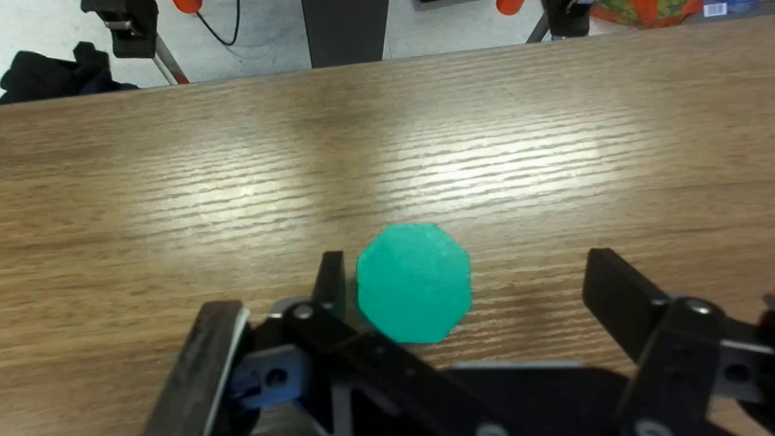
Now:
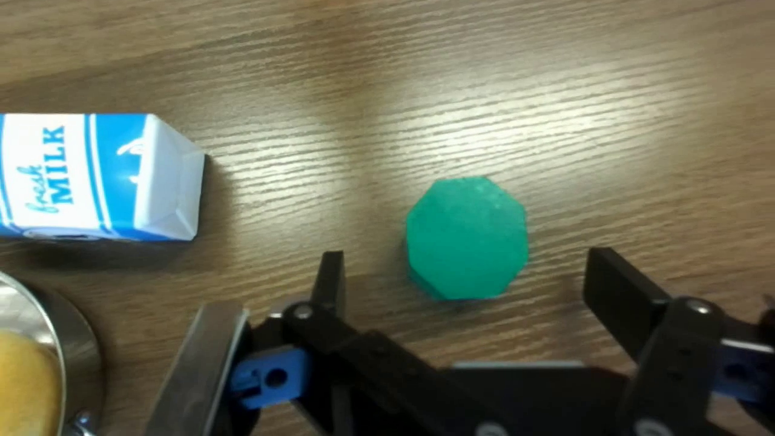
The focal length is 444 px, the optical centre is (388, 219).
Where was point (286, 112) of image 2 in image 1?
hidden
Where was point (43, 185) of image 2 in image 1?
out of view
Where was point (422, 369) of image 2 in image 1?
on the gripper
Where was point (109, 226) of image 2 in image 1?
out of view
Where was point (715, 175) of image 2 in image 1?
out of view
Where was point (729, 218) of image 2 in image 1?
out of view
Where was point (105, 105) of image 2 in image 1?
hidden
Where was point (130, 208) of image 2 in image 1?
out of view
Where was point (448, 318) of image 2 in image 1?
out of view
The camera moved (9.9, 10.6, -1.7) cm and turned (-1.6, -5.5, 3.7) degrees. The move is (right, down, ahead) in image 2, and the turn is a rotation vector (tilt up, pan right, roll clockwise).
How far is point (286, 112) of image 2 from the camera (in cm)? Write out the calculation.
In image 1: hidden, so can't triangulate
Depth ≈ 19.0 cm
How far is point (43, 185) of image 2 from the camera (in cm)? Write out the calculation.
In image 1: out of view, so can't triangulate
Depth ≈ 14.1 cm
